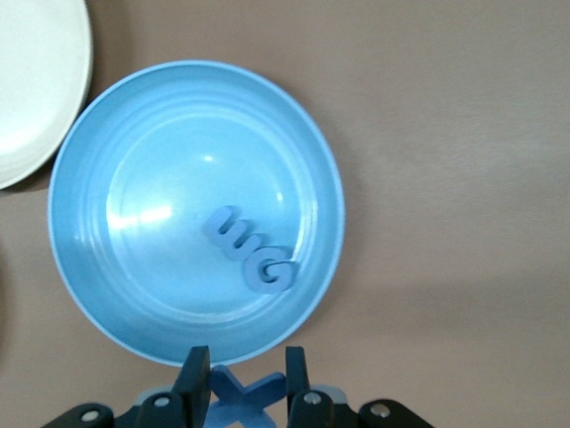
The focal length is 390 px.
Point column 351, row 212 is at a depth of 0.26 meters.
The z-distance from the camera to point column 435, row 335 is 0.26 meters.
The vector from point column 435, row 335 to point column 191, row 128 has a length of 0.22 meters.
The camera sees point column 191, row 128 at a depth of 0.27 meters.
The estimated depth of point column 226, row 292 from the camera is 0.27 meters.
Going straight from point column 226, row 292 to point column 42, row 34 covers 0.23 meters.
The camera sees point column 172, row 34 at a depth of 0.27 meters.
